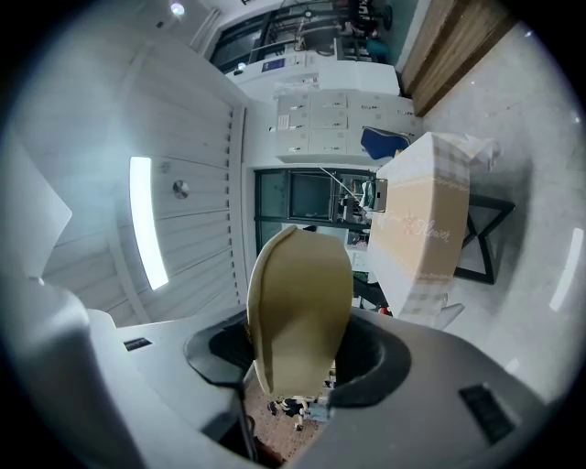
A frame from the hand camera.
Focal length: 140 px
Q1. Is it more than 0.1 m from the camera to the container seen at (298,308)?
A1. No.

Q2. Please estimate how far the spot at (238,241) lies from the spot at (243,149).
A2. approx 2.1 m

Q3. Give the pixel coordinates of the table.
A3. (420,220)

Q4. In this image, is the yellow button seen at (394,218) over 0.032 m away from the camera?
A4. No yellow button in view, so I can't say.

